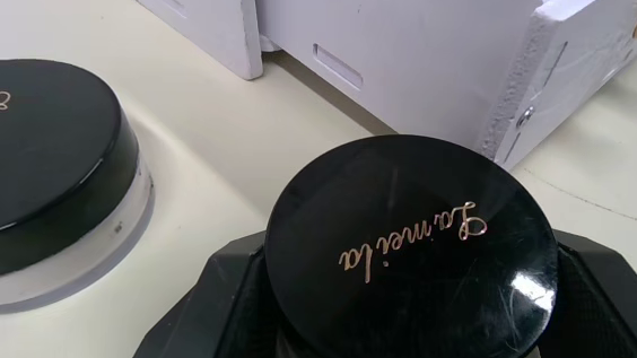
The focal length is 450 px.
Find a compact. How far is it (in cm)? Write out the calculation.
Location: (412, 253)
Endpoints: (270, 281), (556, 281)
Span in pixels = 556 − 270 = 286 px
True span ≈ 4.7 cm
Depth = focal length × true span ÷ span in pixels = 450 × 4.7 ÷ 286 = 7.4 cm
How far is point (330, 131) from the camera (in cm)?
13.1
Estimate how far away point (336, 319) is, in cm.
6.8
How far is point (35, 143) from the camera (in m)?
0.089
